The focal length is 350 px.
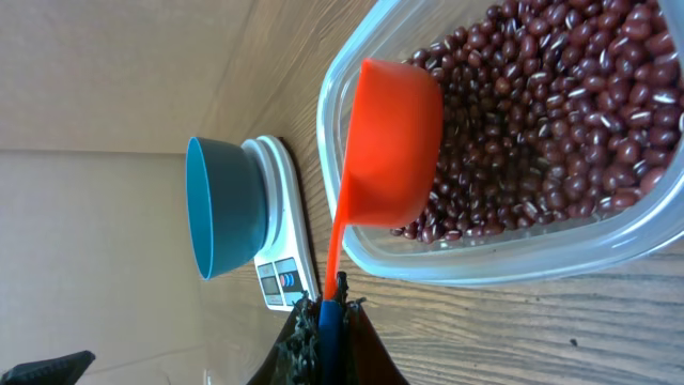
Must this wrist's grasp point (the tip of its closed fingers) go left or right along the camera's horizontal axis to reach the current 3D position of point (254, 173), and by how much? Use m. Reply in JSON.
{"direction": "left", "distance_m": 0.092}

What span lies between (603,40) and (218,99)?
714 millimetres

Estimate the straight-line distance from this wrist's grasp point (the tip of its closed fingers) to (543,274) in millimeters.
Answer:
61

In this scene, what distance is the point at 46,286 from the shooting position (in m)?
0.907

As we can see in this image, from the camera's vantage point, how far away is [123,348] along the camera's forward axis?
0.980 metres

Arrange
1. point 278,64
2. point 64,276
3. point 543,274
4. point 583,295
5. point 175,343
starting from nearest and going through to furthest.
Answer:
1. point 543,274
2. point 583,295
3. point 278,64
4. point 64,276
5. point 175,343

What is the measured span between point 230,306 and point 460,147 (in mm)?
703

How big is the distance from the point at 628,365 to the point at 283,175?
1.037 ft

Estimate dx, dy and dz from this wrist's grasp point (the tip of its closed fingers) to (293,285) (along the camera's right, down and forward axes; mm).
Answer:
(-51, 70, 294)

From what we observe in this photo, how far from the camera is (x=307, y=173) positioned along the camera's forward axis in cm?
38.3

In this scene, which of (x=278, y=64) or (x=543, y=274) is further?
(x=278, y=64)

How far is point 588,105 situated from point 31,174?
1217 millimetres

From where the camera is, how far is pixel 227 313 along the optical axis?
2.516 feet

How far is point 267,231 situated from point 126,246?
848 millimetres

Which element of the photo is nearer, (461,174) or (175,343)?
(461,174)

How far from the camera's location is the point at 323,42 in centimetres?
33.8

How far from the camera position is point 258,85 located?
508 mm

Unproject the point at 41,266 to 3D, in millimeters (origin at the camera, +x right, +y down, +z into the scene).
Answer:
(-787, 200, 907)

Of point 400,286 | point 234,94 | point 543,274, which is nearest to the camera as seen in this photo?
point 543,274

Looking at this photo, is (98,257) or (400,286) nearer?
(400,286)

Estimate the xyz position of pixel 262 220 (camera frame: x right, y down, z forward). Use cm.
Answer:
(-8.3, 3.2, 37.6)

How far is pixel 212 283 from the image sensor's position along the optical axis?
35.23 inches

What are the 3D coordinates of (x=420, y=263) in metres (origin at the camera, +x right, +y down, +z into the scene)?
(0.033, 0.029, 0.141)

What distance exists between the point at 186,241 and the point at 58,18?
2.486 ft

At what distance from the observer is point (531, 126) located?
144 mm

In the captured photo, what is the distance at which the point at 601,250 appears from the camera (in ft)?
0.281

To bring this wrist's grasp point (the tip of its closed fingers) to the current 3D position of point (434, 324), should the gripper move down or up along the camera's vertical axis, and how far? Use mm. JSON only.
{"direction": "down", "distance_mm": 55}
